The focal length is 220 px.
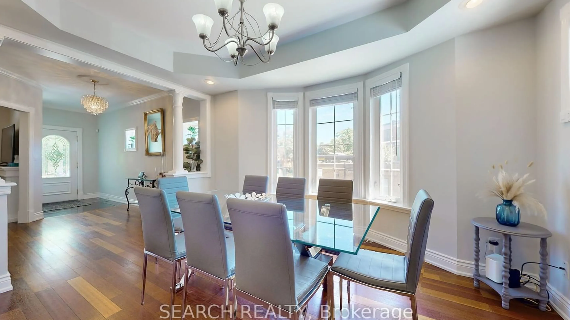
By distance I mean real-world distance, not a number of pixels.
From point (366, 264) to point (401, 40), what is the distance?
2261mm

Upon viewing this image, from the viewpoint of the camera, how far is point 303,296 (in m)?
1.24

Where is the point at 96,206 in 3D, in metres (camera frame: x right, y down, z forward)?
(-4.66, 1.16, 5.48)

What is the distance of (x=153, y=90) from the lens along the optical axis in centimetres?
470

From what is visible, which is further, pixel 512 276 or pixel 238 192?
pixel 238 192

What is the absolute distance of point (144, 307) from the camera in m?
1.79

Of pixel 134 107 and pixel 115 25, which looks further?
pixel 134 107

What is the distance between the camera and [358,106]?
132 inches

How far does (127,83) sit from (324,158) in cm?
407

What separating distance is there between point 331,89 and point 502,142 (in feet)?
7.29

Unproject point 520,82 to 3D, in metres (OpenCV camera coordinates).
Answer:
(2.21, -0.73, 2.05)

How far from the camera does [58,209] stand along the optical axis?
16.9 feet

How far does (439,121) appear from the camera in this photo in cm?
240

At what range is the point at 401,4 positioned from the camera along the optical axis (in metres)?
2.21

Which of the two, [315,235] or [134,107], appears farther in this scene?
[134,107]

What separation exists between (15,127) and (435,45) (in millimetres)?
7430

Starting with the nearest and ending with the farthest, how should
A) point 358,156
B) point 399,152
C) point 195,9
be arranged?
point 195,9
point 399,152
point 358,156

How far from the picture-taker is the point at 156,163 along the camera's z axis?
5164 mm

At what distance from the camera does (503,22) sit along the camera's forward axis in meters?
2.06

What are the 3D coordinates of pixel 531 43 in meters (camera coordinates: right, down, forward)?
(2.28, -1.08, 2.02)

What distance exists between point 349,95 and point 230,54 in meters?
2.03

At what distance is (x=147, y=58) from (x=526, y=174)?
13.6 ft

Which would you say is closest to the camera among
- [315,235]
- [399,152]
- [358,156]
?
[315,235]
